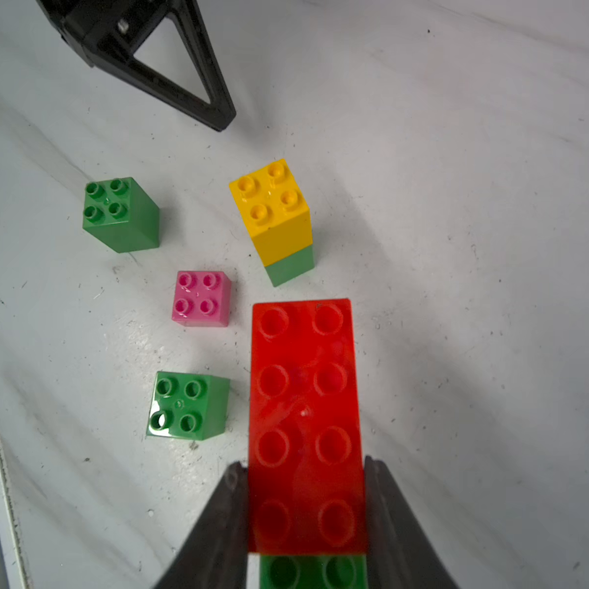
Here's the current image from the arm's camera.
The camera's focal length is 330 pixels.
Prompt: To slide the yellow cube seen at (266, 195) toward the small green studded plastic cube seen at (119, 211), which way should I push it, left or right, from the camera's view?
Response: left

Prompt: Imagine looking back at the camera from the far side of the scene. Would the small green studded plastic cube seen at (119, 211) be on your left or right compared to the yellow cube seen at (266, 195)?
Response: right

